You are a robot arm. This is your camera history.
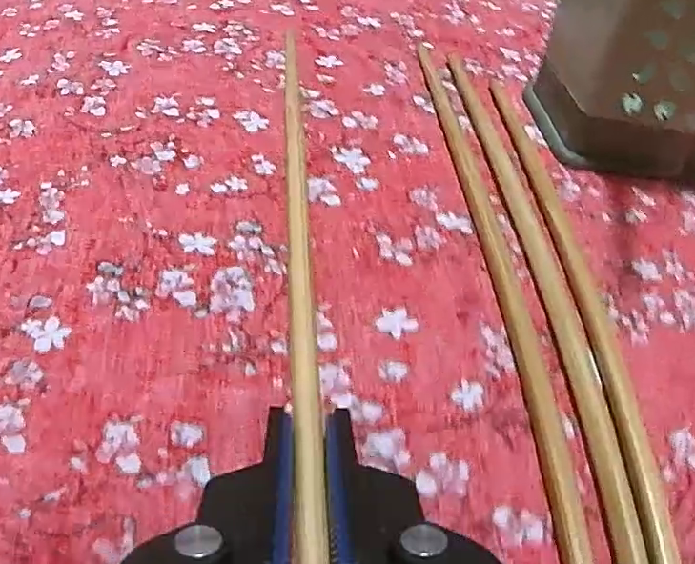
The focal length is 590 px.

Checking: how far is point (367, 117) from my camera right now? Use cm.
21.3 cm.
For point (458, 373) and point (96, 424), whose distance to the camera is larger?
Point (458, 373).
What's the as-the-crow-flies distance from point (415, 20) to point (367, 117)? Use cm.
9.2 cm.
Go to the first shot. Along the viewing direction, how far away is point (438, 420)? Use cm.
13.7 cm.
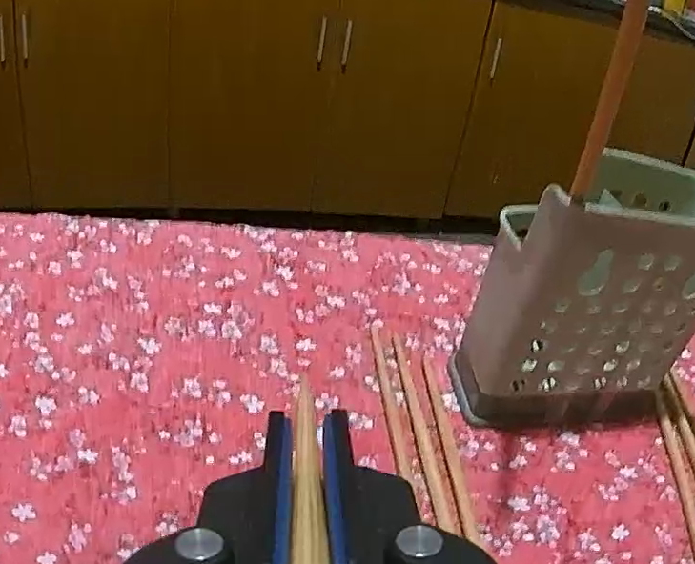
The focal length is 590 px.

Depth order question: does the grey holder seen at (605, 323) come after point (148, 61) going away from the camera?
No.
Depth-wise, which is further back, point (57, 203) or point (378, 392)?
Point (57, 203).
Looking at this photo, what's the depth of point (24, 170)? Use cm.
133.5 cm.
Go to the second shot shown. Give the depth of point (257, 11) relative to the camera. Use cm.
121.5 cm.
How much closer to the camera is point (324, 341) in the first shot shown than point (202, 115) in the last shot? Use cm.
120.2 cm.
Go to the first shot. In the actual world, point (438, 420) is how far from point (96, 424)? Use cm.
8.1 cm.
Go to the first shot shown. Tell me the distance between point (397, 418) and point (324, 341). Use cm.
2.7 cm.
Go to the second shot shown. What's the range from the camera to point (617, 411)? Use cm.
32.6 cm.
